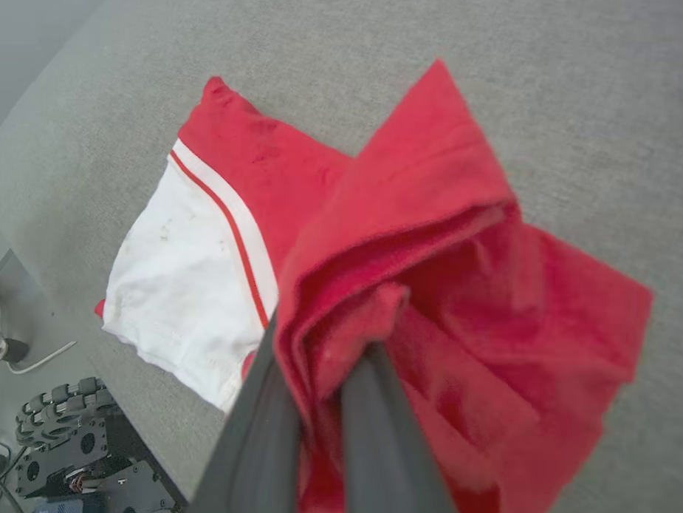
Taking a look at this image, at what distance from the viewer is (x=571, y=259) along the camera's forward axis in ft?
0.496

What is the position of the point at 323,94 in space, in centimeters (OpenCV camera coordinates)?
(-1.3, -11.1, 24.2)

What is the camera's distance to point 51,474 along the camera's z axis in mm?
448

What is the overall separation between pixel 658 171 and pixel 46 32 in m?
1.006

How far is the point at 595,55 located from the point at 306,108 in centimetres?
16.8

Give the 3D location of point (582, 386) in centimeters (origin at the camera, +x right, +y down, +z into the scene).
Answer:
(8.9, 4.8, 13.8)

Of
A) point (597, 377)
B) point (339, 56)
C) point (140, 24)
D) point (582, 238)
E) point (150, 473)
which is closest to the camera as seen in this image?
point (597, 377)

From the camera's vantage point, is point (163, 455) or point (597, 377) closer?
point (597, 377)

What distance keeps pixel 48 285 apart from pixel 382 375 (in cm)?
32.8

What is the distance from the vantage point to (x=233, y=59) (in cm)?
29.0

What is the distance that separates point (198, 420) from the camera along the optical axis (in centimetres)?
20.4

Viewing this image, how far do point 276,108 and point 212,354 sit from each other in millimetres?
171

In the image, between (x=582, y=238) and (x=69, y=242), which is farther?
(x=69, y=242)

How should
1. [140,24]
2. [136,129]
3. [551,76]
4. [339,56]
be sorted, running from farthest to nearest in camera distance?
[140,24], [136,129], [339,56], [551,76]

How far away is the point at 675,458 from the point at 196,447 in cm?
21.6

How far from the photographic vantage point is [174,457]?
20.4 centimetres

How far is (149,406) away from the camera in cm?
21.8

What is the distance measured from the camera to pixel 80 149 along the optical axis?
0.318m

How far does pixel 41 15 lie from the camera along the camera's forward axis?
68.3 cm

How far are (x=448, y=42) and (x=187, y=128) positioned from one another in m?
0.178

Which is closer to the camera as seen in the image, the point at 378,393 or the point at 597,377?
the point at 378,393

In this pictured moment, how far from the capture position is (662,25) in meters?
0.193

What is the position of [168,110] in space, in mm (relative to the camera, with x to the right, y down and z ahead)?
(-147, -124, 293)
